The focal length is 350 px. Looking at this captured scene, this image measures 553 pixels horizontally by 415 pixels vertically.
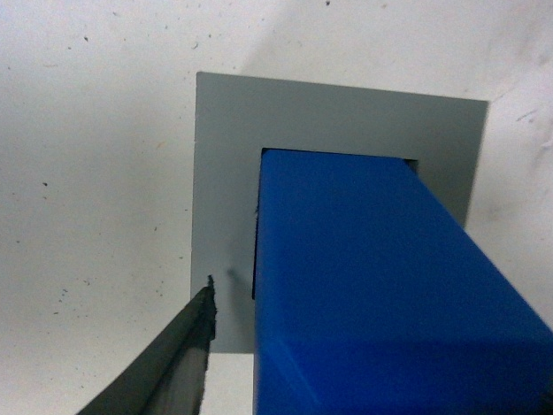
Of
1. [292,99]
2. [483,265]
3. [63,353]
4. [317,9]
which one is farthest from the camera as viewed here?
[63,353]

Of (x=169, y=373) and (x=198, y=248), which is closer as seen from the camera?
(x=169, y=373)

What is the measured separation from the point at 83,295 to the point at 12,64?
12.4 centimetres

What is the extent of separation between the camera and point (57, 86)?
176 millimetres

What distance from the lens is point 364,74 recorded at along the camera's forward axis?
185mm

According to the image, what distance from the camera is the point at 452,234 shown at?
0.077 m

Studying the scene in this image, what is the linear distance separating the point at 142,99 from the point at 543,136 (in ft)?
0.721

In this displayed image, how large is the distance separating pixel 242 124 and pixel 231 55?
89mm

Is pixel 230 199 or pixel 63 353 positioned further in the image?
pixel 63 353

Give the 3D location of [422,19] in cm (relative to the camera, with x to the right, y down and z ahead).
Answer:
(7.5, -9.8, 18.1)

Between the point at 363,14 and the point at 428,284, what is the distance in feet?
0.535

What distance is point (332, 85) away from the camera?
0.108 m

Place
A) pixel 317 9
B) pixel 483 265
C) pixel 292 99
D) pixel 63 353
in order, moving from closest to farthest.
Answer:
pixel 483 265 → pixel 292 99 → pixel 317 9 → pixel 63 353

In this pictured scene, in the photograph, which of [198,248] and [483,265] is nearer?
[483,265]

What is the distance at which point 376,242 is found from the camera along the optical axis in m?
0.072

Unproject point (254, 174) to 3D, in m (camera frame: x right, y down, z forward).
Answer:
(-0.007, -0.010, 0.112)

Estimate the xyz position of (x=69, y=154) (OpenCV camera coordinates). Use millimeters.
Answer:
(-107, -27, 181)

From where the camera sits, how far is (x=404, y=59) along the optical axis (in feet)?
0.605

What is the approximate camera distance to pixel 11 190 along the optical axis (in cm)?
18.3

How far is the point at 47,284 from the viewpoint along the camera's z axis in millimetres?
192

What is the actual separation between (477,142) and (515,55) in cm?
11.4

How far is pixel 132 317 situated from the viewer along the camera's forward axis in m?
0.199
